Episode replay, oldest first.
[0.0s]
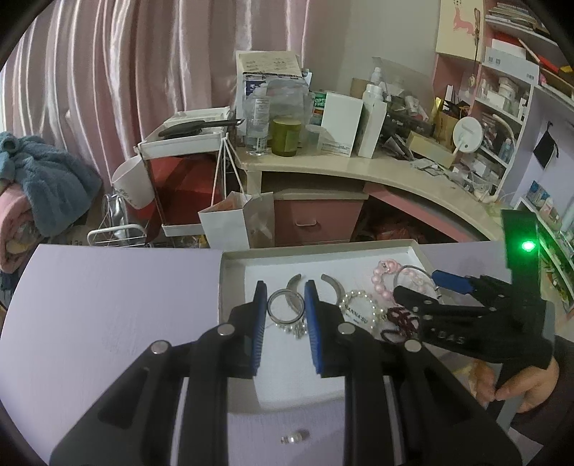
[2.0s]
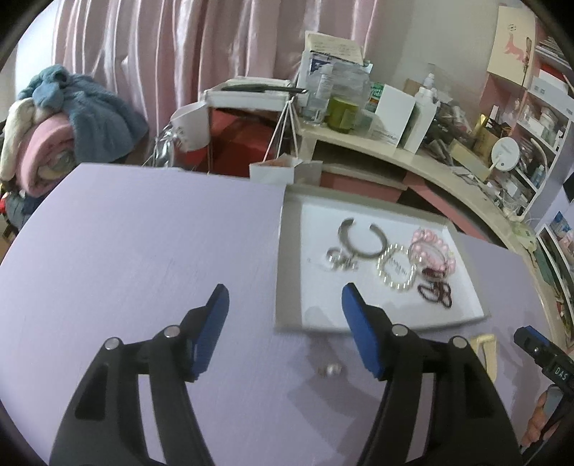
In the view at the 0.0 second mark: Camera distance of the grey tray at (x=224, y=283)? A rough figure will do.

0.25 m.

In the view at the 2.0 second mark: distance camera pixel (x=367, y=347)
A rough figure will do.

0.08 m.

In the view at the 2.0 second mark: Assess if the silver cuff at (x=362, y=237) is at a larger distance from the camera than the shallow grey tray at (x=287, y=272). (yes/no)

Yes.

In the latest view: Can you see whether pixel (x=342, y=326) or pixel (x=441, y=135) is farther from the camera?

Pixel (x=441, y=135).

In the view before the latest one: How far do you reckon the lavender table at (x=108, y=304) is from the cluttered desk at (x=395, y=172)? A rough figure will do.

0.76 m.

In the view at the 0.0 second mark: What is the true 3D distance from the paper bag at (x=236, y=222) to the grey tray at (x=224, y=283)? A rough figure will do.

0.28 m.

